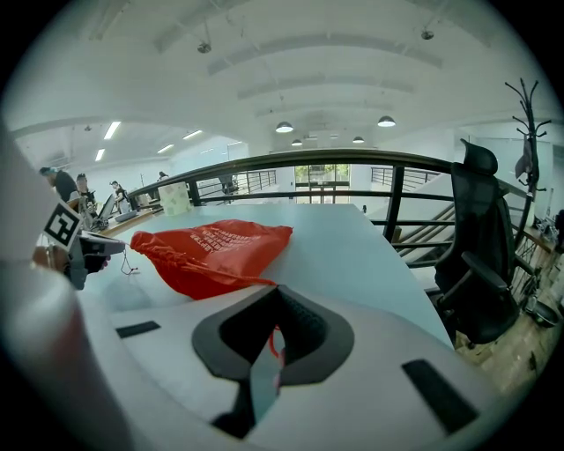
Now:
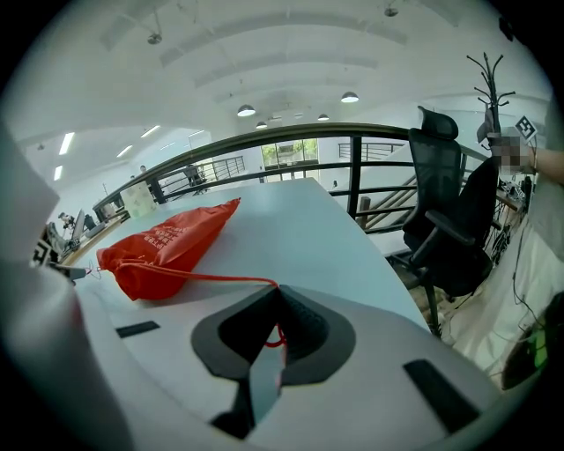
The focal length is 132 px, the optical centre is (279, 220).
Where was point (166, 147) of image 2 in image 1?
[204, 152]
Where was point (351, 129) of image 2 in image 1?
[393, 159]
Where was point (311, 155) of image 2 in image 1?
[342, 176]
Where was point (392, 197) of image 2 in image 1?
[420, 232]
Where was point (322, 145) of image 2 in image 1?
[355, 168]
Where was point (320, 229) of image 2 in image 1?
[370, 267]
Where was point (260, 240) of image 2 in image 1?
[308, 271]
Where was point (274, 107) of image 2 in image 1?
[311, 126]
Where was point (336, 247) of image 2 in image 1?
[387, 290]
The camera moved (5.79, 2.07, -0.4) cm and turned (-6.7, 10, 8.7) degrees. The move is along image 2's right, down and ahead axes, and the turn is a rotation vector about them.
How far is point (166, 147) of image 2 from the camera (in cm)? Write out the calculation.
Same point in image 1: (204, 152)
Lens distortion: too large to triangulate
Estimated depth ≈ 395.7 cm
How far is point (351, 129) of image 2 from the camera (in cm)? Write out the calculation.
Same point in image 1: (393, 159)
Lens distortion: too large to triangulate
Estimated depth ≈ 57.5 cm
